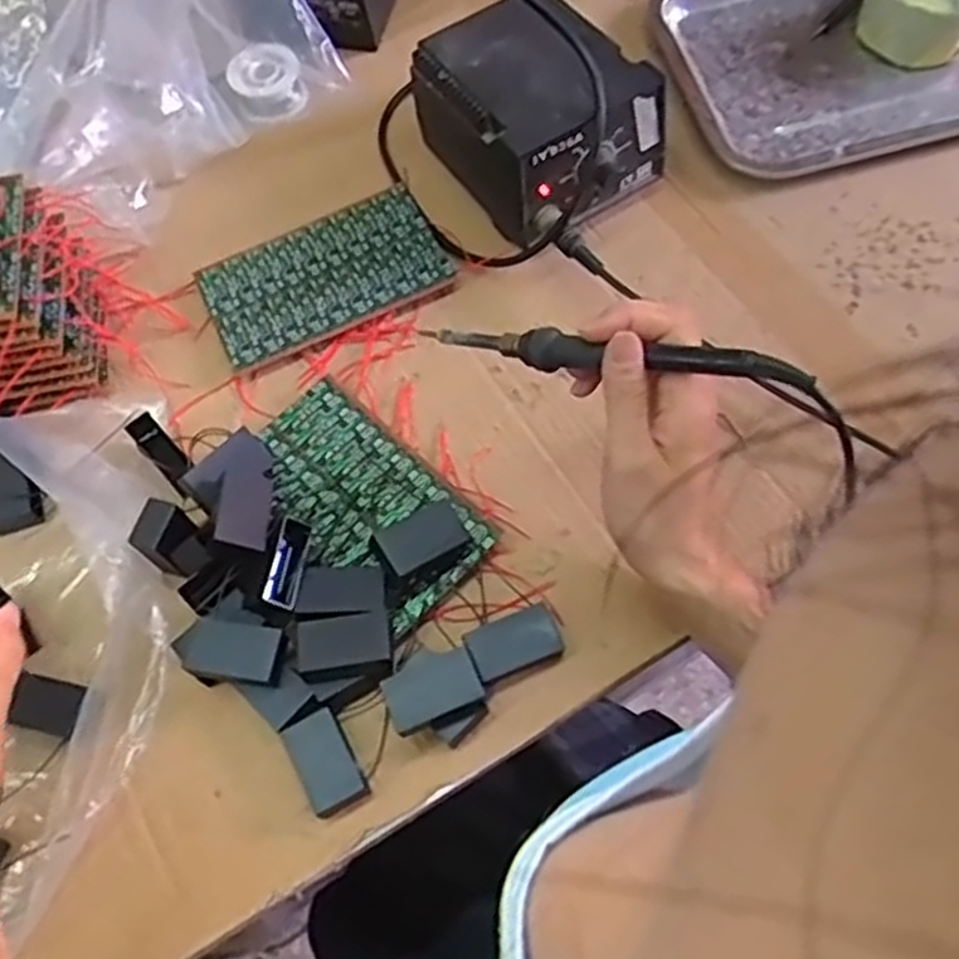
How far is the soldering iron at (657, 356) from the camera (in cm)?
44.8
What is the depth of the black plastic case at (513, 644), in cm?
48.2
